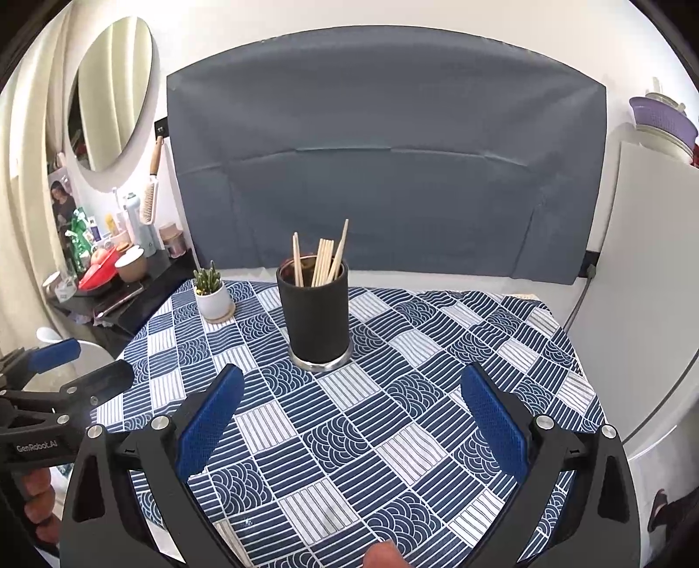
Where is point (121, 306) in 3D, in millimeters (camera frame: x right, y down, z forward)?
(-559, 39, 485)

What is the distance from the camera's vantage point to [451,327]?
507 mm

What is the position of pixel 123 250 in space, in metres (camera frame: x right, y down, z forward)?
(-0.739, -0.133, 0.648)

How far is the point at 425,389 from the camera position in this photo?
1.294 ft

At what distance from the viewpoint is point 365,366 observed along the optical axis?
1.460 feet

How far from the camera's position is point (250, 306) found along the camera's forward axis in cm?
59.4

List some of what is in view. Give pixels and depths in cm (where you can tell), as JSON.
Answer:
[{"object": "oval mirror", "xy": [112, 91]}, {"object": "grey sheet", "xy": [385, 153], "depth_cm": 52.2}, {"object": "blue-and-white patterned cloth", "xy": [393, 437], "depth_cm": 32.8}]

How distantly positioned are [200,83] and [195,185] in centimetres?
28.9

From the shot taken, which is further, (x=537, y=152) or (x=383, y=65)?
(x=537, y=152)

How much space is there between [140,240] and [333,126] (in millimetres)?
701

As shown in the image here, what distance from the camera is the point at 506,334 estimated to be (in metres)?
0.483

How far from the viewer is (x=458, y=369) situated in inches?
16.55

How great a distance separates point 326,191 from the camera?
1.927 feet

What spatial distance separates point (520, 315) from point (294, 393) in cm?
50.4

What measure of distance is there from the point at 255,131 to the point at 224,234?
298 millimetres

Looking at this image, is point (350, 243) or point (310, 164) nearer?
point (310, 164)

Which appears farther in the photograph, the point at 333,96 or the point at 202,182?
the point at 202,182

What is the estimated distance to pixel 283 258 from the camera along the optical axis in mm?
703
